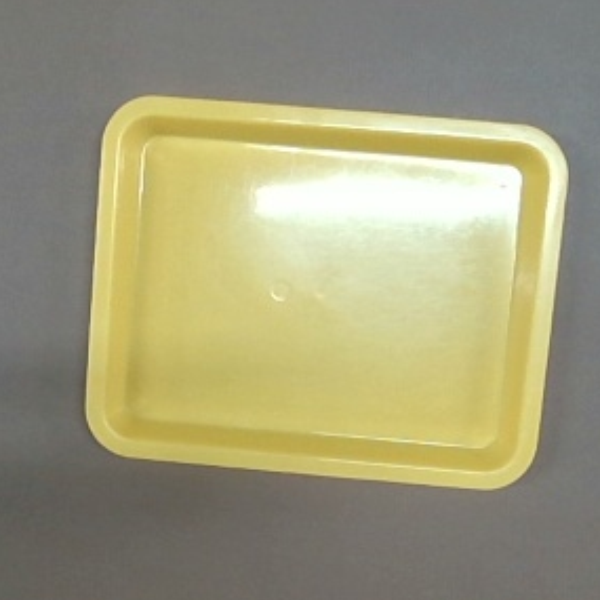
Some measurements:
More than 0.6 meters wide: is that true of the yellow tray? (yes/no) No
